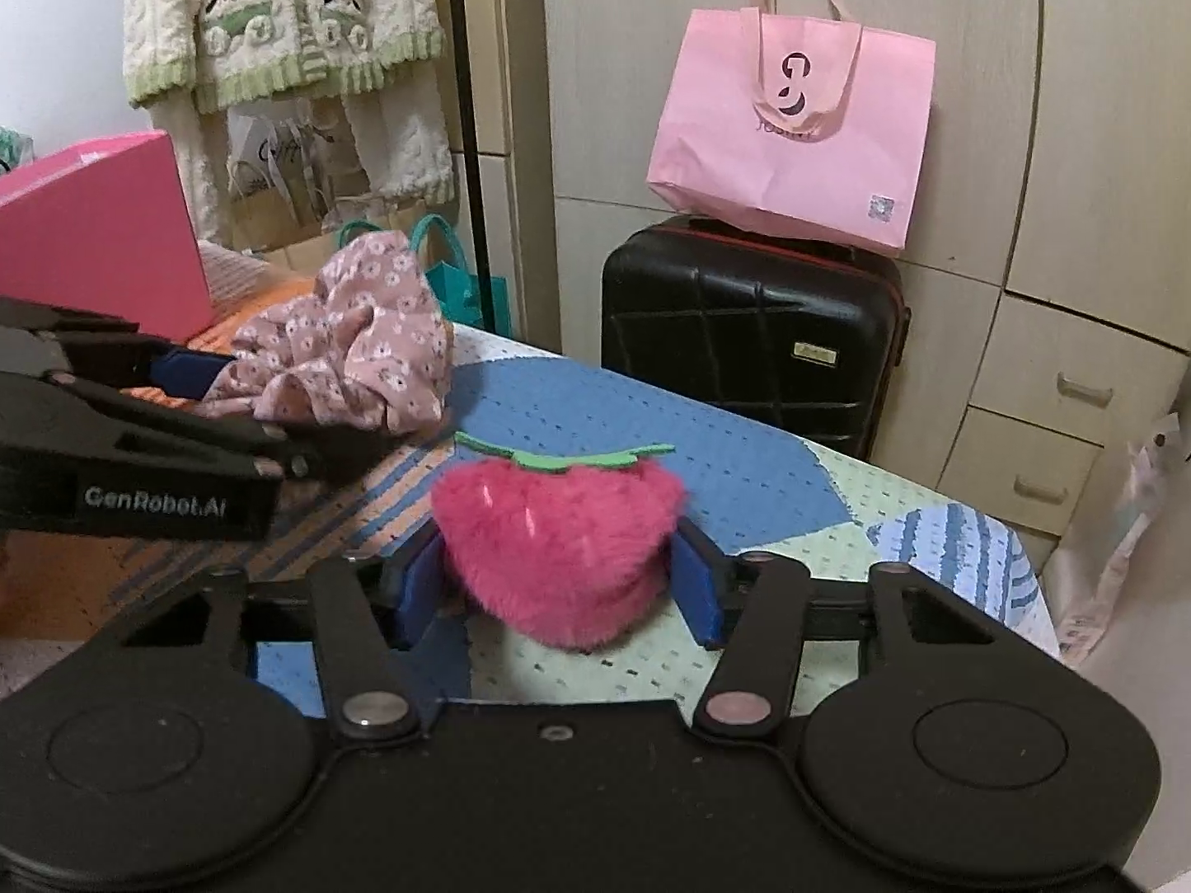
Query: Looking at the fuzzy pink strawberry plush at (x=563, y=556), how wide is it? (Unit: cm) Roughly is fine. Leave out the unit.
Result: 5
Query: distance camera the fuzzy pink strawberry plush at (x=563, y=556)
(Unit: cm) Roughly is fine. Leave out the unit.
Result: 12
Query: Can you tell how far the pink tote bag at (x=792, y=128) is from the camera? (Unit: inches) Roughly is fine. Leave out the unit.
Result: 24
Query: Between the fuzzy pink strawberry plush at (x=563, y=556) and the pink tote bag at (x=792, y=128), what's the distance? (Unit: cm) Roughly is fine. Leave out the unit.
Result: 64
